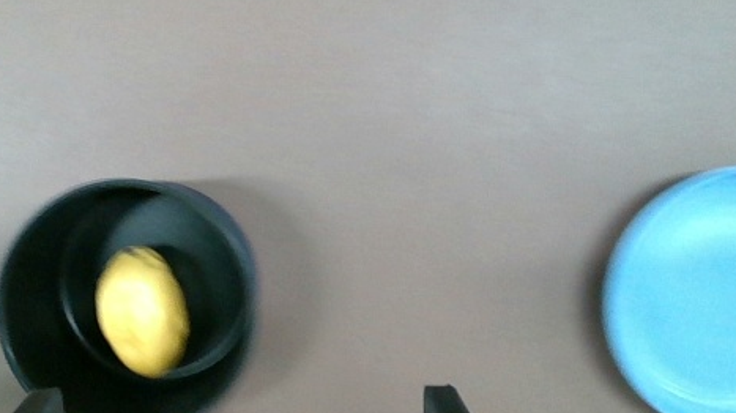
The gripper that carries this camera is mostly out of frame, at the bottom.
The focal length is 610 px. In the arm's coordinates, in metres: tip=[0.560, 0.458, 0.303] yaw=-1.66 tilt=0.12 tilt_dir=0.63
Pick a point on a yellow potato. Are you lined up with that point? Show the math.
Yellow potato: at (139, 293)
Where the gripper would land: (298, 241)
Offset right in the image ~ -0.109 m
Offset up in the image ~ -0.029 m
Image right, in the arm's axes = (cos(yaw), sin(yaw)) = (cos(-1.66), sin(-1.66)) = (-0.089, -0.996)
Image up, in the arm's axes = (-sin(yaw), cos(yaw)) = (0.996, -0.089)
Move = offset right * image right + offset up * image up = -0.109 * (-0.089, -0.996) + (-0.029) * (0.996, -0.089) = (-0.019, 0.111) m
Target = tip + move = (0.560, 0.458) + (-0.019, 0.111) = (0.541, 0.569) m
Length of the move = sqrt((-0.019)**2 + 0.111**2) = 0.113 m
Lined up (within 0.02 m)? 0.113 >= 0.02, so no
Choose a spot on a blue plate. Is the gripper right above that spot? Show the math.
Blue plate: at (695, 275)
Where the gripper would land: (298, 241)
Offset right in the image ~ 0.296 m
Offset up in the image ~ -0.027 m
Image right, in the arm's axes = (cos(yaw), sin(yaw)) = (cos(-1.66), sin(-1.66)) = (-0.089, -0.996)
Image up, in the arm's axes = (-sin(yaw), cos(yaw)) = (0.996, -0.089)
Move = offset right * image right + offset up * image up = 0.296 * (-0.089, -0.996) + (-0.027) * (0.996, -0.089) = (-0.053, -0.292) m
Target = tip + move = (0.560, 0.458) + (-0.053, -0.292) = (0.507, 0.166) m
Length of the move = sqrt((-0.053)**2 + (-0.292)**2) = 0.297 m
Lined up (within 0.02 m)? 0.297 >= 0.02, so no
